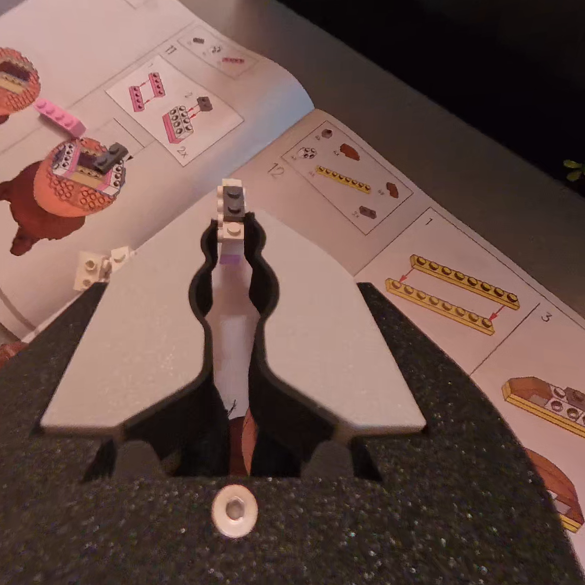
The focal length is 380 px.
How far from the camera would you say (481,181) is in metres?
0.18

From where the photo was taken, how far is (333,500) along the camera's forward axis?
5.5 centimetres

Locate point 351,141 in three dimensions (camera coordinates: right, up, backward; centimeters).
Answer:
(2.7, 7.5, -18.0)

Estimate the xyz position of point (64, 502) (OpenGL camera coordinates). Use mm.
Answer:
(-30, -27, -50)

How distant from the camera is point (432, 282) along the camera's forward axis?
0.17 meters

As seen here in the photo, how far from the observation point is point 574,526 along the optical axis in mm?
148

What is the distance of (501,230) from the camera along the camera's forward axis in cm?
17.3

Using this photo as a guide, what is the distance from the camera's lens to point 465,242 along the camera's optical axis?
0.17 metres

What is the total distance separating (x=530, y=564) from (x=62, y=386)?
73mm

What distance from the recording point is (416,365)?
0.08 m

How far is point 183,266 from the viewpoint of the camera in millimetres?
96

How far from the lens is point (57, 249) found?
156 mm

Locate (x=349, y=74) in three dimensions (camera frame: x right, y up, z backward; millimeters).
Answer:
(29, 117, -193)
